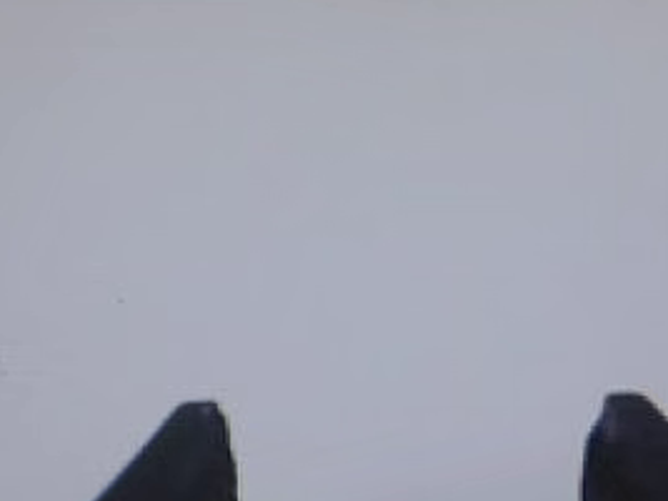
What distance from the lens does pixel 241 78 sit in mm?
437

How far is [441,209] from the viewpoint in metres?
0.40

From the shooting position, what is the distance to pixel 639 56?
17.11 inches

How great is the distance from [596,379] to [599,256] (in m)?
0.04

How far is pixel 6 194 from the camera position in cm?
41.4

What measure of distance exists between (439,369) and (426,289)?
0.03m

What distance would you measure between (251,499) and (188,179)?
11.4 cm

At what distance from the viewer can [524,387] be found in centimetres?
36.8

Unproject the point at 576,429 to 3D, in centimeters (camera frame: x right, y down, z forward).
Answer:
(7.1, 5.2, 36.0)

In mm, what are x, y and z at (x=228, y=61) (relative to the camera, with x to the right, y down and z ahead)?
(-38, -68, 441)

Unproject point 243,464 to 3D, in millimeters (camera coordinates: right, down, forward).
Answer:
(-26, 61, 360)

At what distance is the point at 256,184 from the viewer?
0.41 meters

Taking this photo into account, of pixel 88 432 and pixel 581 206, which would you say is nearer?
pixel 88 432

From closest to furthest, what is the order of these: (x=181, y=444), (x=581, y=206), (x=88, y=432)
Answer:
(x=181, y=444) < (x=88, y=432) < (x=581, y=206)

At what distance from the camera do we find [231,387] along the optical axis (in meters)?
0.37

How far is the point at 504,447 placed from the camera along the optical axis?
0.36 m

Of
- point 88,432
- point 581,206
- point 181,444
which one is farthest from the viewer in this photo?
point 581,206

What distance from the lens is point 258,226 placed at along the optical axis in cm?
40.3

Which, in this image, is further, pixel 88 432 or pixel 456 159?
pixel 456 159

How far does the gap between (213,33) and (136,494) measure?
366 millimetres

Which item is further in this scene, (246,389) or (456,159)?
(456,159)

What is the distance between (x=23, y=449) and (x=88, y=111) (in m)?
0.12

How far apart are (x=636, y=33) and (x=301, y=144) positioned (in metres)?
0.13
